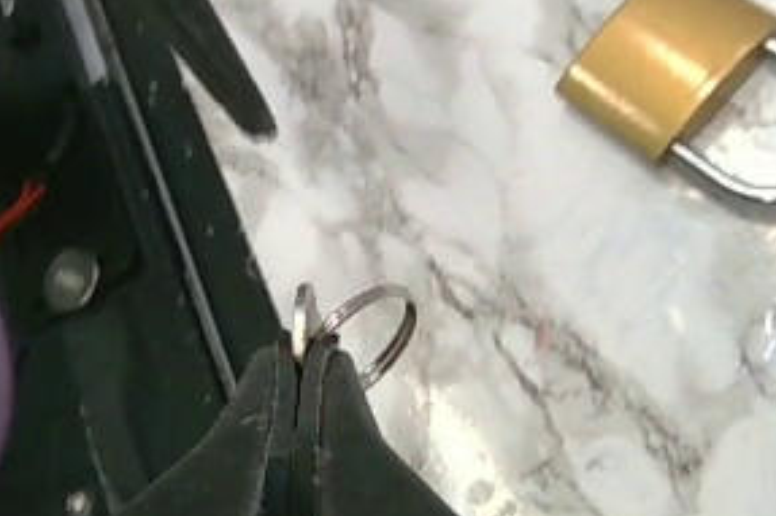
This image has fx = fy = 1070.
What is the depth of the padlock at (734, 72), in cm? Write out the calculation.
True size ≈ 5.9 cm
Edges: (677, 158), (773, 14)
Size in the image = √((773 − 677)² + (158 − 14)²) = 173 px
Distance = focal length × true size ÷ size in the image = 1070 × 5.9 ÷ 173 = 36.5 cm
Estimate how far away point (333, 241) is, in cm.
43.5
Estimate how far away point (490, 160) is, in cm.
41.5
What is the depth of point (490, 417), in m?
0.38
